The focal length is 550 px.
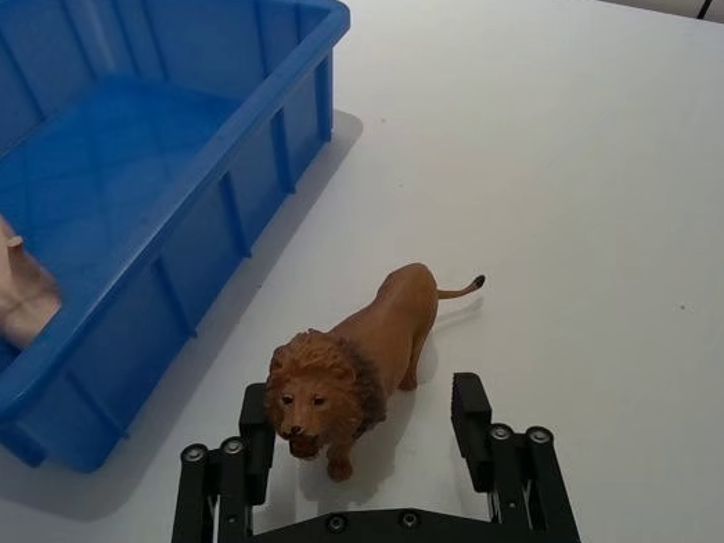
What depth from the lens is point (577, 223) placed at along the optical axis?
10.95 inches

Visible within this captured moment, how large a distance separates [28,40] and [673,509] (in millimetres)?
370

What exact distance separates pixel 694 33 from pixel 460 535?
17.20 inches

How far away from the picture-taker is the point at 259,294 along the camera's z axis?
24.5 cm

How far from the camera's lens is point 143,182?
287 mm

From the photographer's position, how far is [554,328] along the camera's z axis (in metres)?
0.24

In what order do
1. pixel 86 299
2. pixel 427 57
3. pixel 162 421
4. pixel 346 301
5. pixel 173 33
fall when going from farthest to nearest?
pixel 427 57 → pixel 173 33 → pixel 346 301 → pixel 162 421 → pixel 86 299

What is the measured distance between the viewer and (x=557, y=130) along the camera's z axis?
0.33 meters

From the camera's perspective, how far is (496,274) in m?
0.26

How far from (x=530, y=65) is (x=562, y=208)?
139 mm

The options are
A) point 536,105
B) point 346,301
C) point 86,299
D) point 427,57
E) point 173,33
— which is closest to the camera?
point 86,299

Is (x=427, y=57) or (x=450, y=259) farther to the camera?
(x=427, y=57)

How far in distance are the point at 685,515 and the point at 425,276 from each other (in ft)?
0.40

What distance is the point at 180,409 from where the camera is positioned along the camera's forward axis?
0.21m

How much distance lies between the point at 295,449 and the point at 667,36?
41.6 centimetres

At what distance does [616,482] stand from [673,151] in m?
0.21

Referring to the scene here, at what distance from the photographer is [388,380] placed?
16.7 centimetres

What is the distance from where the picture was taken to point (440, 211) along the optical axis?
282 millimetres

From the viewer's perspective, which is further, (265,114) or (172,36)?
(172,36)

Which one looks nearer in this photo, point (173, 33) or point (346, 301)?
point (346, 301)

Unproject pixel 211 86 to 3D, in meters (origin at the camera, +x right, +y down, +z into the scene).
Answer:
(-0.094, -0.115, 0.333)

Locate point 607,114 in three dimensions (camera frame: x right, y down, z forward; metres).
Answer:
(0.152, -0.098, 0.339)

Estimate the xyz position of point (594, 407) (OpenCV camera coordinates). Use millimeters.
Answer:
(90, 53, 214)
